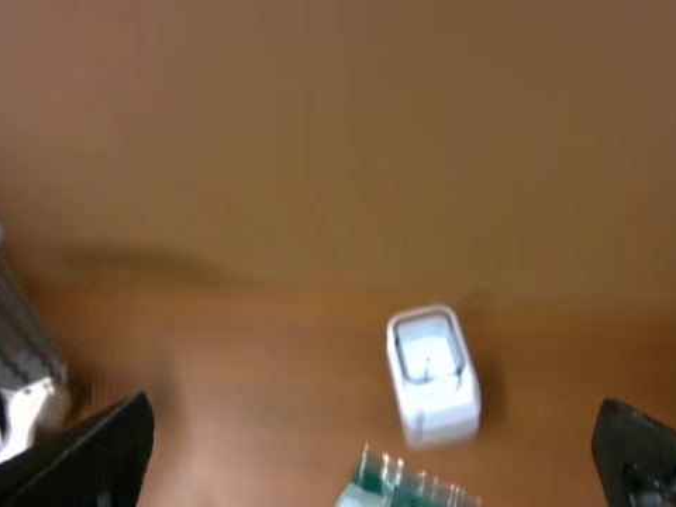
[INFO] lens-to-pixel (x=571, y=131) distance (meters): 0.474
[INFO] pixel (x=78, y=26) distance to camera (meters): 0.570
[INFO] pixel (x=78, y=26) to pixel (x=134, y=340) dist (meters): 0.477
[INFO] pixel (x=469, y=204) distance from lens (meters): 0.573
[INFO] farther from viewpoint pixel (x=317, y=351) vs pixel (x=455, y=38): pixel (x=317, y=351)
